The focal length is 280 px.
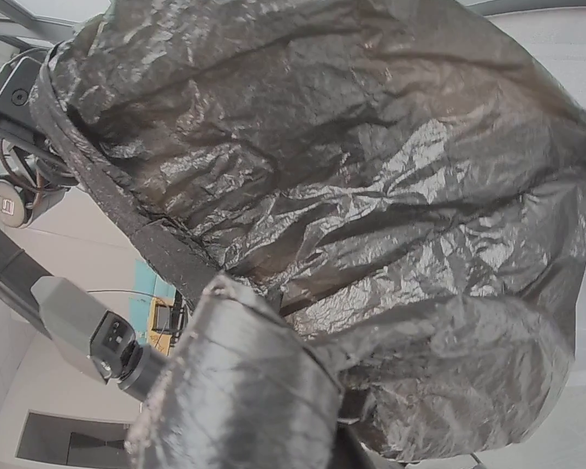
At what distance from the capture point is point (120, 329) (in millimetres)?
365

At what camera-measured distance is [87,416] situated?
3519 mm

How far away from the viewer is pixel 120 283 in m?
3.67

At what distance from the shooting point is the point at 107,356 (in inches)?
13.04

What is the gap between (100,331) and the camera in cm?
34.4
